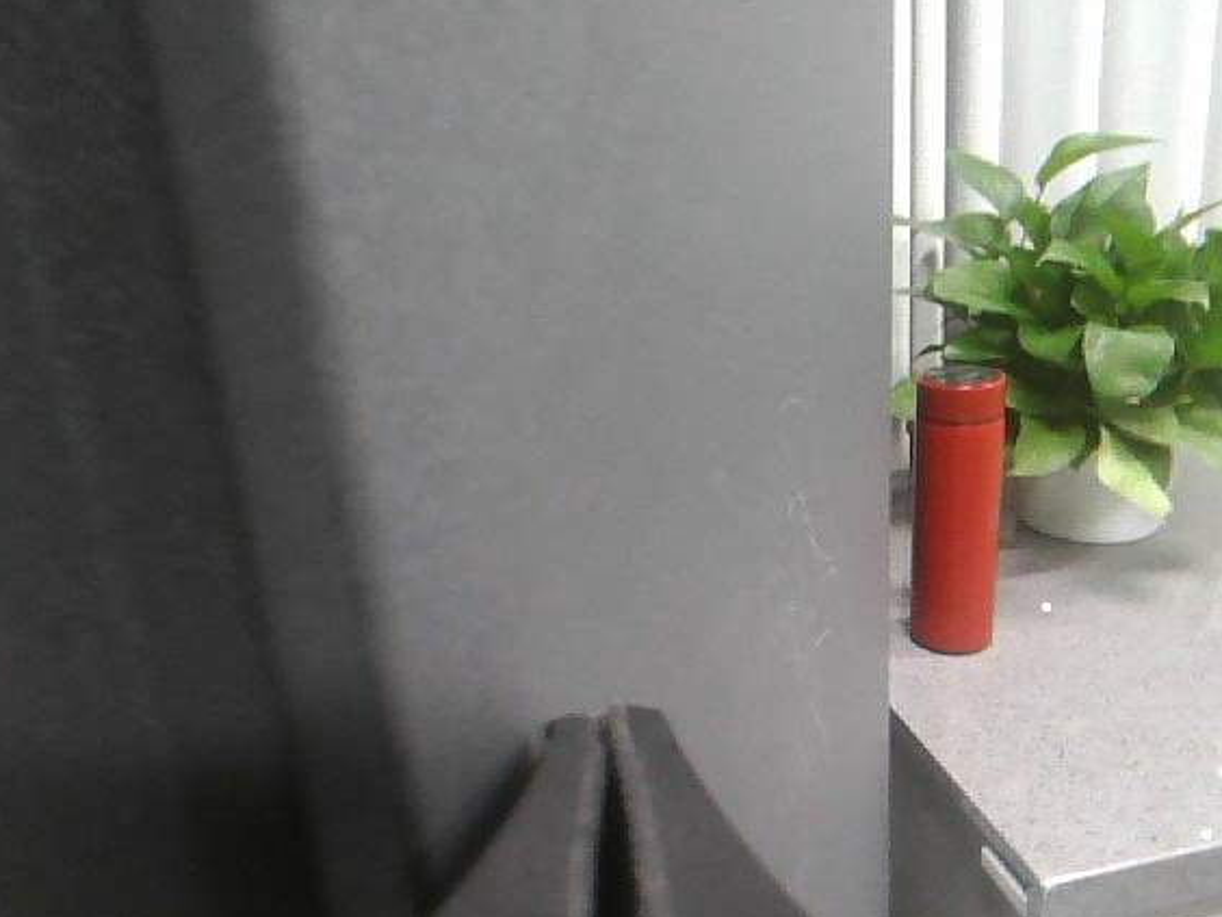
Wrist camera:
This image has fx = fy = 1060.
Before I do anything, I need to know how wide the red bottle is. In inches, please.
2.4
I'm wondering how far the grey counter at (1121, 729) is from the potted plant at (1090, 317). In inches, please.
13.5
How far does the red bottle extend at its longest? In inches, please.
8.9
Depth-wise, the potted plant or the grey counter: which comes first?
grey counter
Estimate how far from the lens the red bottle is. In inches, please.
31.5
